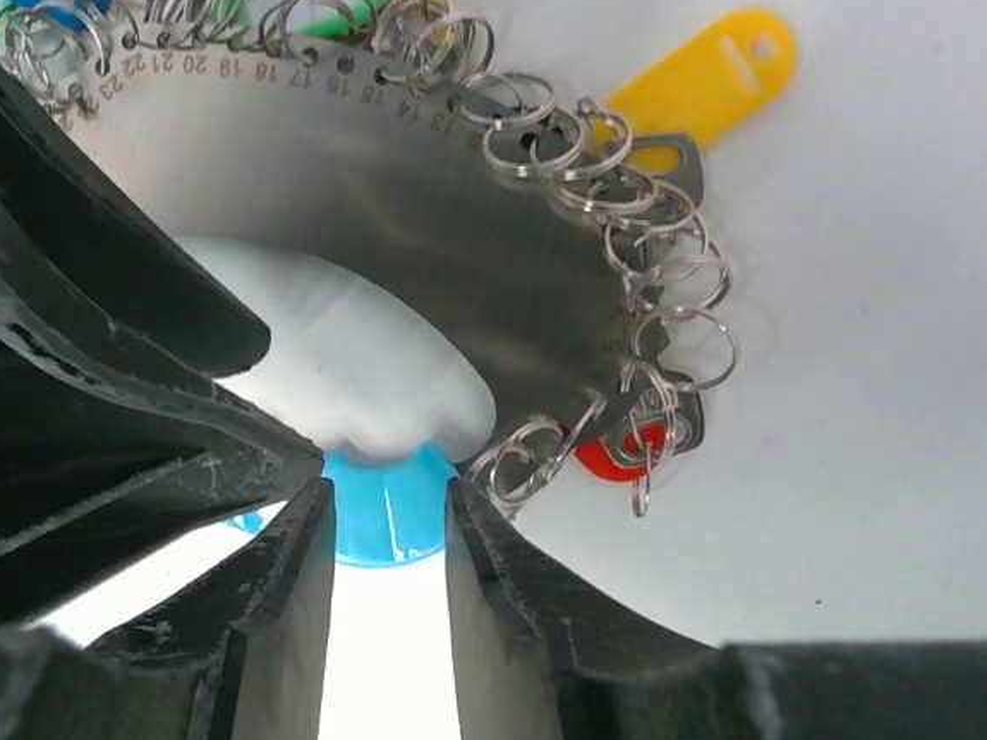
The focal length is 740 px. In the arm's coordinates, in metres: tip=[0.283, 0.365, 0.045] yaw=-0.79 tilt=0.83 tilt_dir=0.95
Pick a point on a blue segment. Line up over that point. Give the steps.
Blue segment: pixel (387, 498)
Spot straight below the gripper: (414, 464)
Offset right in the picture ≈ -0.007 m
Offset up in the picture ≈ -0.009 m
Picture right, in the arm's axes = (cos(yaw), sin(yaw)) = (cos(-0.79), sin(-0.79)) = (0.704, -0.710)
Picture up, in the arm's axes = (-sin(yaw), cos(yaw)) = (0.710, 0.704)
Move = offset right × picture right + offset up × picture up = -0.007 × (0.704, -0.710) + (-0.009) × (0.710, 0.704) = (-0.011, -0.001) m
Goal = tip + move = (0.283, 0.365) + (-0.011, -0.001) = (0.272, 0.364) m
Distance to move = √((-0.011)² + (-0.001)²) = 0.011 m
Lined up already (within 0.02 m)? 0.011 < 0.02, so yes
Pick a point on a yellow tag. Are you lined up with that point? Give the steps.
Yellow tag: pixel (725, 74)
Spot straight below the gripper: (414, 464)
Offset right in the picture ≈ 0.072 m
Offset up in the picture ≈ 0.092 m
Picture right, in the arm's axes = (cos(yaw), sin(yaw)) = (cos(-0.79), sin(-0.79)) = (0.704, -0.710)
Picture up, in the arm's axes = (-sin(yaw), cos(yaw)) = (0.710, 0.704)
Move = offset right × picture right + offset up × picture up = 0.072 × (0.704, -0.710) + 0.092 × (0.710, 0.704) = (0.116, 0.014) m
Goal = tip + move = (0.283, 0.365) + (0.116, 0.014) = (0.399, 0.379) m
Distance to move = √(0.116² + 0.014²) = 0.117 m
Lined up (within 0.02 m)? 0.117 ≥ 0.02, so no
